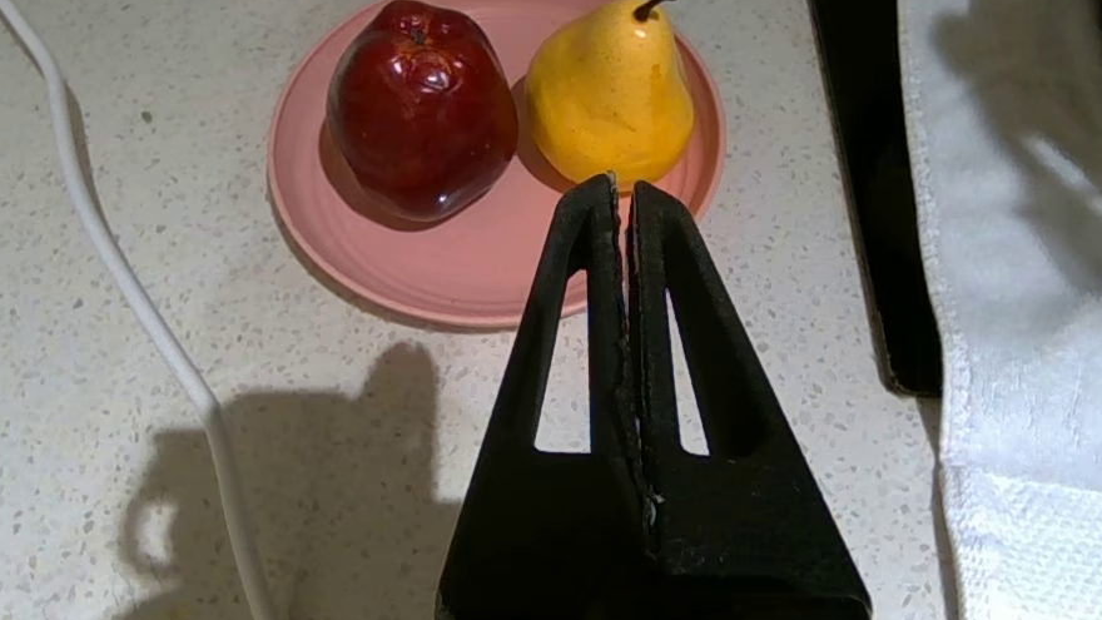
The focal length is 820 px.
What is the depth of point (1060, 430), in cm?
31.0
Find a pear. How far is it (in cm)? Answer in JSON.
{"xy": [606, 88], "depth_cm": 31.7}
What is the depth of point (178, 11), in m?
0.448
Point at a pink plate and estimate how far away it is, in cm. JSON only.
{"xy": [445, 273], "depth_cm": 35.0}
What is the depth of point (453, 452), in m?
0.315
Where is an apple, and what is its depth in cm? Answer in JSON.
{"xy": [422, 123], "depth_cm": 30.4}
